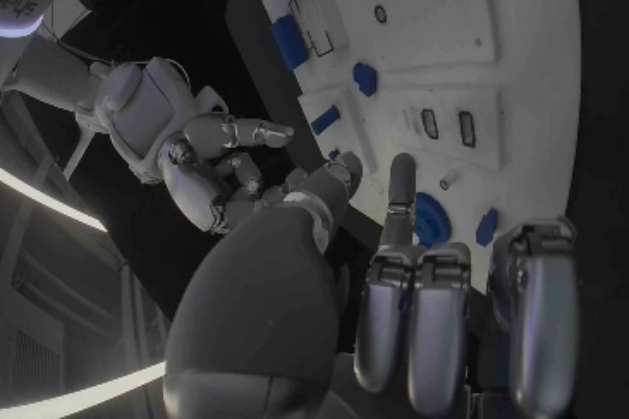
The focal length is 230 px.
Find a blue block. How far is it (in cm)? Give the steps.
Position in the image: (284, 31)
Edges: (280, 19), (299, 64)
Apparent size = √((299 - 280)² + (64 - 19)²) = 49 px
True size ≈ 5.5 cm
Distance from the camera = focal length · true size / apparent size = 230 · 5.5 / 49 = 25.8 cm
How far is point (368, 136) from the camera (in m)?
0.293
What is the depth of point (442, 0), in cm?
11.2
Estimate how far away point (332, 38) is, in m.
0.208
